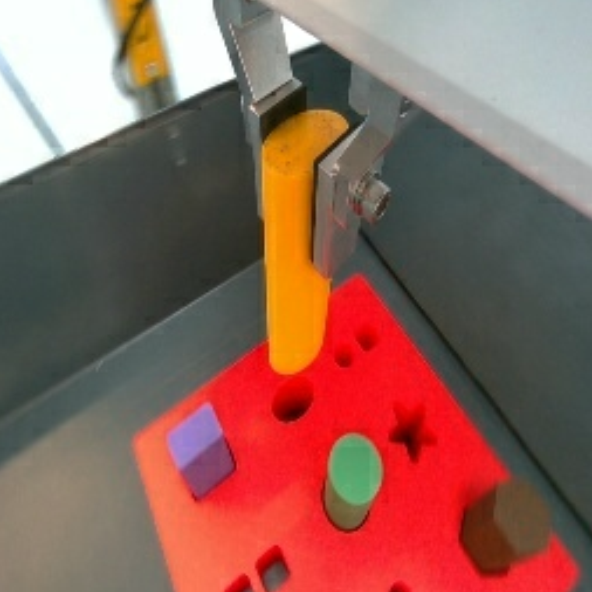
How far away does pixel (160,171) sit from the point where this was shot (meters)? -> 0.333
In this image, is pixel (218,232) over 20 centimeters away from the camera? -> yes
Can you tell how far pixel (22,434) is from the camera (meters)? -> 0.336
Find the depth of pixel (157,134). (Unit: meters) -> 0.321
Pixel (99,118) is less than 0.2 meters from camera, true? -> no
